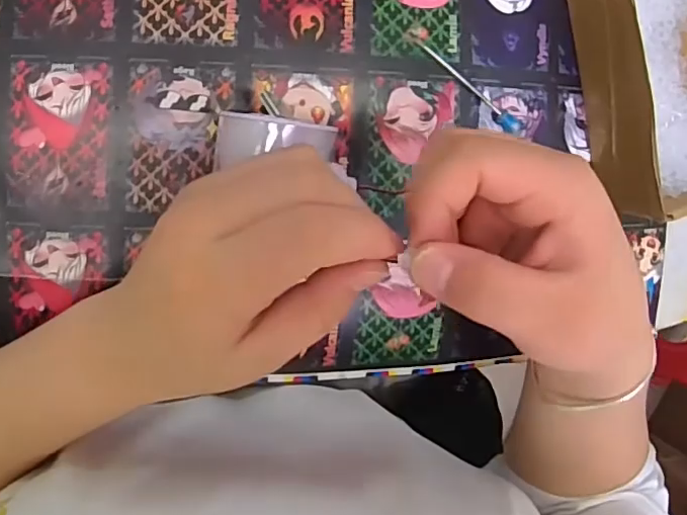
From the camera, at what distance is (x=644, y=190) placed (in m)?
0.350

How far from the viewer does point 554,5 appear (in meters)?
0.365

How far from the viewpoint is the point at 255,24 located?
0.317m

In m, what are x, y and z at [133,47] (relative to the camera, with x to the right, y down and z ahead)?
(-0.111, -0.110, 0.303)

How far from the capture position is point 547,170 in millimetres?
203

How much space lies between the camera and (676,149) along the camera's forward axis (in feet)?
1.183

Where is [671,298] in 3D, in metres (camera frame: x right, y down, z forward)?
(0.255, 0.042, 0.435)

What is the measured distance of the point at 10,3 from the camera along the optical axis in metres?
0.277

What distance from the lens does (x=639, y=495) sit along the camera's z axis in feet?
1.111

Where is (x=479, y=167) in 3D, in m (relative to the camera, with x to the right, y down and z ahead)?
(0.046, -0.029, 0.204)

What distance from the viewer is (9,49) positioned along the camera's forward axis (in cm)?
28.2

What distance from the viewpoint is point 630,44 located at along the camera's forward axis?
31.8 centimetres
